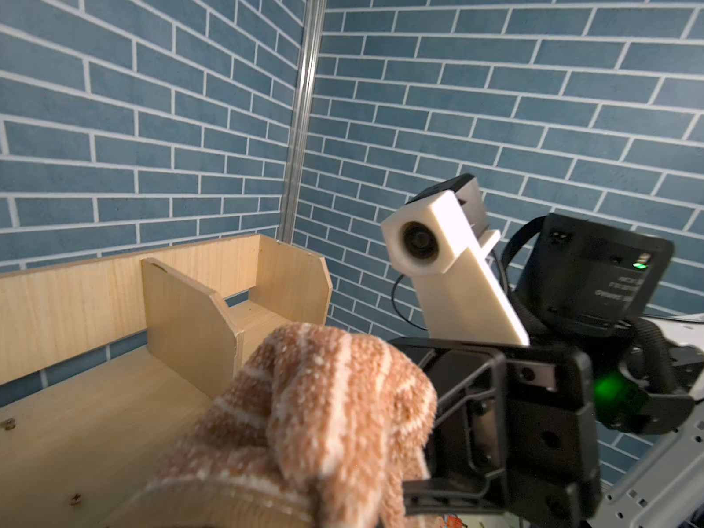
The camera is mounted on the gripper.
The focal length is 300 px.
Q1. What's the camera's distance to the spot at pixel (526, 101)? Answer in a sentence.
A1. The distance from the camera to the spot at pixel (526, 101) is 621 mm.

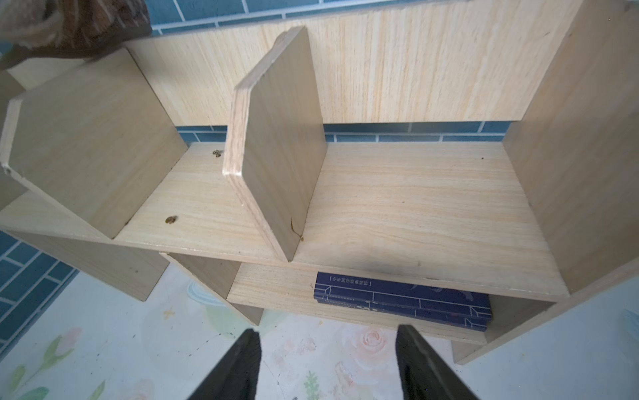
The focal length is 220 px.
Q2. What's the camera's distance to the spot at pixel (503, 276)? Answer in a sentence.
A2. The distance from the camera to the spot at pixel (503, 276) is 154 mm.

